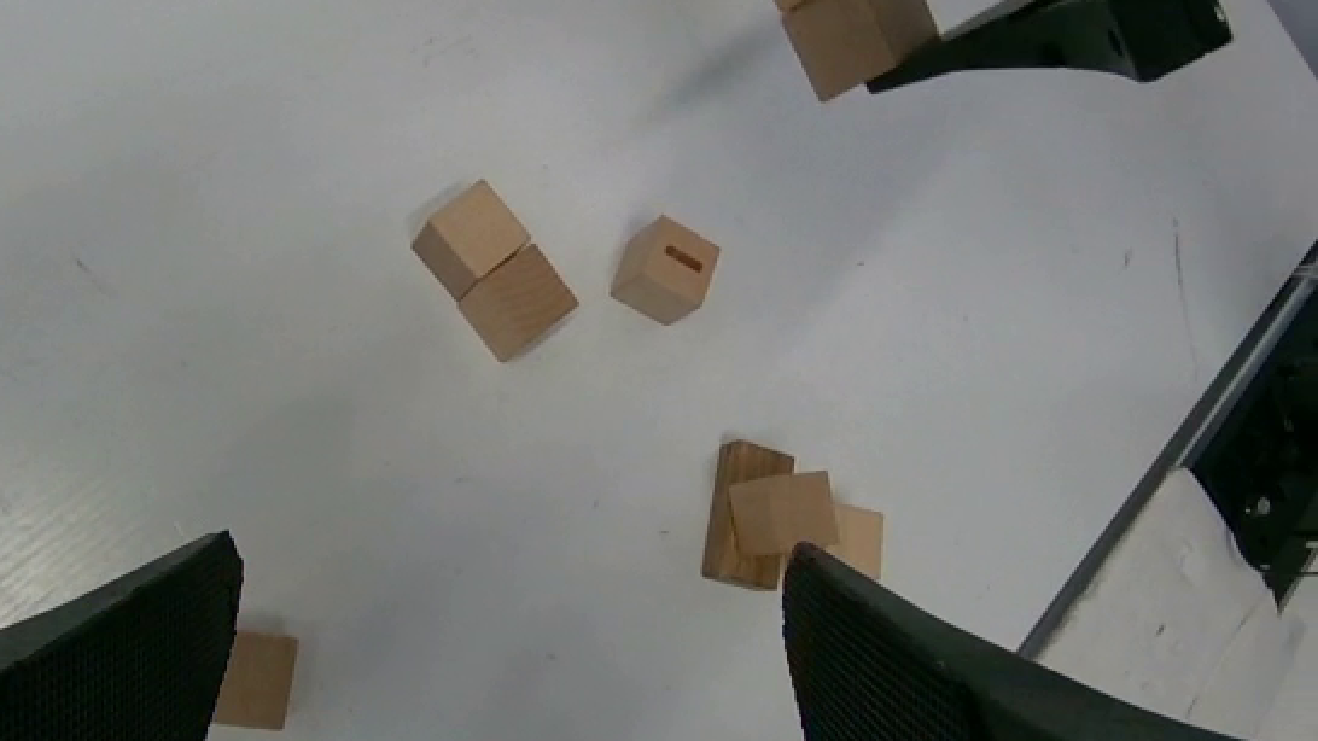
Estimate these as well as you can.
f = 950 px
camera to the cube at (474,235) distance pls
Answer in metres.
0.354 m
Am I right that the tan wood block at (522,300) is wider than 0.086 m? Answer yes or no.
No
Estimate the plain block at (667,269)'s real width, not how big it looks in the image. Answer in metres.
0.039 m
